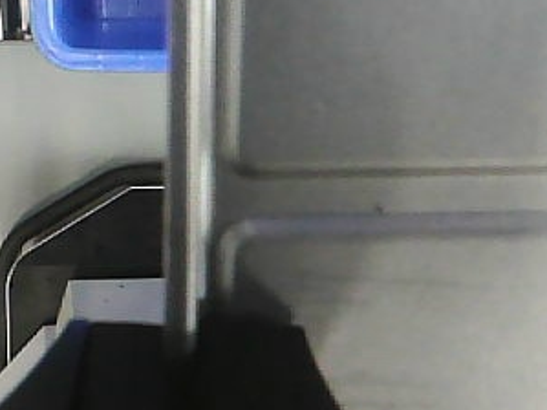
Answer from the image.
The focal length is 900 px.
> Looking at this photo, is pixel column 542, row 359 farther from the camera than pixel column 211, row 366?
Yes
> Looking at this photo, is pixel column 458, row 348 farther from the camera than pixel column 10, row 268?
No
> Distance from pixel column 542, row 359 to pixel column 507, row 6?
0.047m
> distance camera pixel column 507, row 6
0.116m
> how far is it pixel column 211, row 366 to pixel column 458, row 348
0.037m
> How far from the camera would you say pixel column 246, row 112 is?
0.114m
